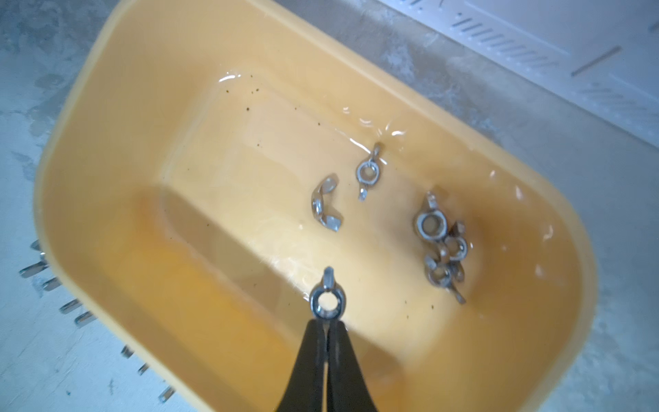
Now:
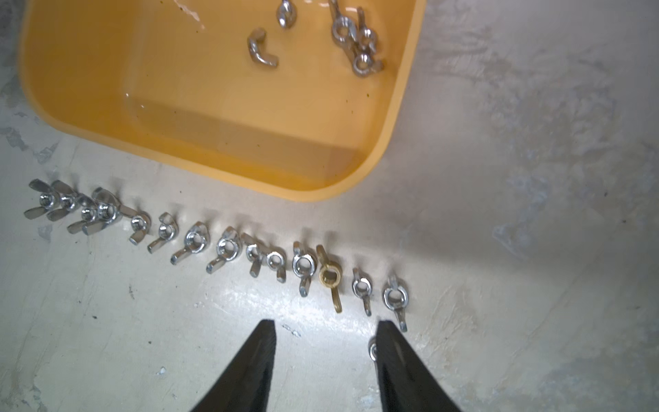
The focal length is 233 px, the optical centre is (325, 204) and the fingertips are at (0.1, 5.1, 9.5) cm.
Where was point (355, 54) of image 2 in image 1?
[434, 257]
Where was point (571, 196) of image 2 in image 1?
out of view
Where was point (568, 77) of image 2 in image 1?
out of view
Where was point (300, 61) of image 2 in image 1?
[366, 234]
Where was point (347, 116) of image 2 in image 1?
[401, 319]
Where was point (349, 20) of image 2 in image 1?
[442, 217]
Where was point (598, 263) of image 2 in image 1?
out of view
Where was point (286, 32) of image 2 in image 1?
[361, 192]
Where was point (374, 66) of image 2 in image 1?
[451, 287]
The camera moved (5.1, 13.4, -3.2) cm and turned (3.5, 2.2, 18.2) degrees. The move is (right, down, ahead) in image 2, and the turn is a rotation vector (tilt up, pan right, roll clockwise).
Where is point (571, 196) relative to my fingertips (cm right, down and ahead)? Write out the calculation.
Match in image 1: out of view, so can't triangulate
Estimated depth: about 17.8 cm
Right of the camera = (x - centre x) * depth / focal length = (571 - 325) * 17.8 / 233 = 18.8 cm
Down from the camera = (y - centre y) * depth / focal length = (196 - 204) * 17.8 / 233 = -0.6 cm
Offset = (right, down, depth) - fingertips = (18.8, -0.6, 17.8) - (0.1, 5.1, 9.5) = (18.7, -5.7, 8.3) cm
Between the fingers? no
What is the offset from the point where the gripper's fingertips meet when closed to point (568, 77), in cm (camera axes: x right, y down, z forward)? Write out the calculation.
Match in image 1: out of view, so can't triangulate
Estimated depth: about 17.8 cm
Right of the camera: about 18.7 cm
Down from the camera: about -9.1 cm
Offset = (right, down, depth) - fingertips = (18.7, -9.1, 17.8) - (0.1, 5.1, 9.5) = (18.6, -14.2, 8.3) cm
Between the fingers? no
